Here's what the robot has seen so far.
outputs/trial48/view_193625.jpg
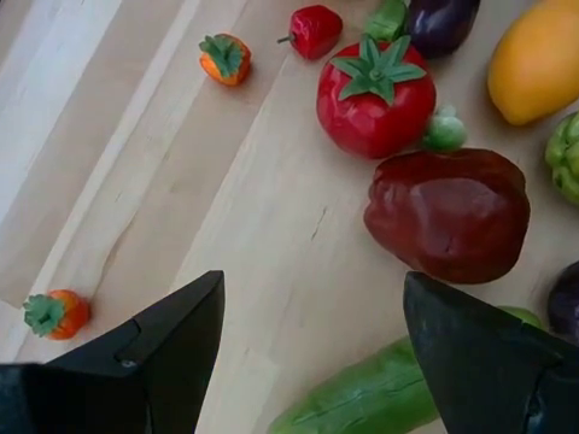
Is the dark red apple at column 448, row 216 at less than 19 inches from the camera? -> Yep.
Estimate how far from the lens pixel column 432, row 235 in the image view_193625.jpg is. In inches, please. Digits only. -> 8
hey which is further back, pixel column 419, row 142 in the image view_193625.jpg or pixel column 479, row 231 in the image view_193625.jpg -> pixel column 419, row 142 in the image view_193625.jpg
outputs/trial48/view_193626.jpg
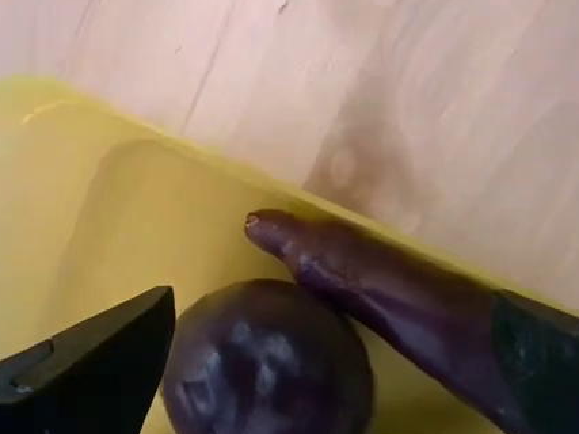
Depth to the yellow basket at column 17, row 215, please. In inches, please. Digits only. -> 6
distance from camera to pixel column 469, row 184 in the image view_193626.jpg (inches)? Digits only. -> 7
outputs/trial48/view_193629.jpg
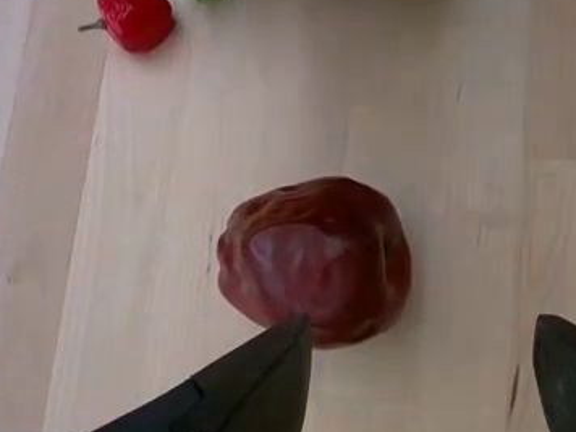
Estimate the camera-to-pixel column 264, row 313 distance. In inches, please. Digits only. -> 9
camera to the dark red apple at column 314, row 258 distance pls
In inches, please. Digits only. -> 8
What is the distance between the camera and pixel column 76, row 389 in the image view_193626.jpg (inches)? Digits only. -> 3
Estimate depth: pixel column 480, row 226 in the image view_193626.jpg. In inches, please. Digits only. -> 7
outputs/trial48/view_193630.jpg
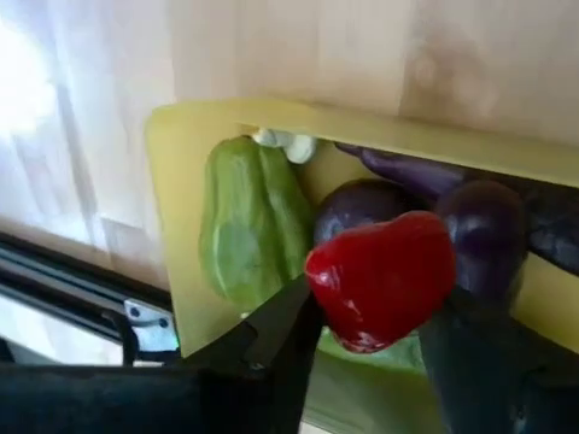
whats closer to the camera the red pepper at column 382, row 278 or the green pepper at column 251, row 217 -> red pepper
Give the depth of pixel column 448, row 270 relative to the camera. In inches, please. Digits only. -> 3
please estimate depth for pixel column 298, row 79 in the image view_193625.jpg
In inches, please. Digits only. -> 11
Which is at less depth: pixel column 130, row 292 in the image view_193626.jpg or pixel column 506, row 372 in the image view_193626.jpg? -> pixel column 506, row 372 in the image view_193626.jpg
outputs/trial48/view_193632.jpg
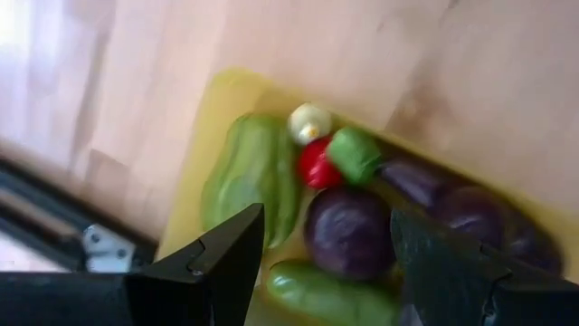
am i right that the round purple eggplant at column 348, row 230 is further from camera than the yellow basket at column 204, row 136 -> Nope.
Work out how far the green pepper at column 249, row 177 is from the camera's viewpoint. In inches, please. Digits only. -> 7
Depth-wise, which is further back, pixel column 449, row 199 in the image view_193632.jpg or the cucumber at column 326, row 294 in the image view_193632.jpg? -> cucumber at column 326, row 294 in the image view_193632.jpg
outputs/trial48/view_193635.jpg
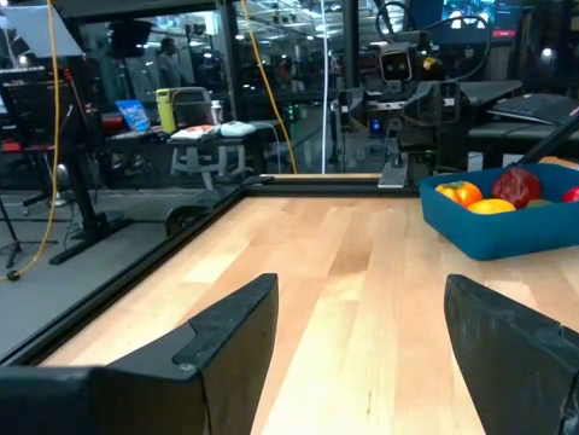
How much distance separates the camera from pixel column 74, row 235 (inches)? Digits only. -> 135
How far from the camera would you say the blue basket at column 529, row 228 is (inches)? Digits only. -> 19
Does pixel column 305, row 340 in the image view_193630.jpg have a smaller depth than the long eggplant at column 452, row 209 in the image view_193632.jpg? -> Yep.
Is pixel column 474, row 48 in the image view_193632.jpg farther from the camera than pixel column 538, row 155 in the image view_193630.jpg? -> Yep.
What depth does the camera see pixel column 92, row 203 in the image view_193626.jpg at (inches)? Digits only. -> 6
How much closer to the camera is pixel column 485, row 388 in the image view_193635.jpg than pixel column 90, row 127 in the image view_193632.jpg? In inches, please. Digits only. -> 8
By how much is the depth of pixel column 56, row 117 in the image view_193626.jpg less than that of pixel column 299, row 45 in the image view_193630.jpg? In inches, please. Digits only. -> 2
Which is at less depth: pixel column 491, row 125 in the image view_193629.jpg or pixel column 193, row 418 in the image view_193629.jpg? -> pixel column 193, row 418 in the image view_193629.jpg
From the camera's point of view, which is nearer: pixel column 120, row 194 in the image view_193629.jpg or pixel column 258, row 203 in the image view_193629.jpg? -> pixel column 258, row 203 in the image view_193629.jpg
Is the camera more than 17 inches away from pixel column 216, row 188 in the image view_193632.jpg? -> Nope.
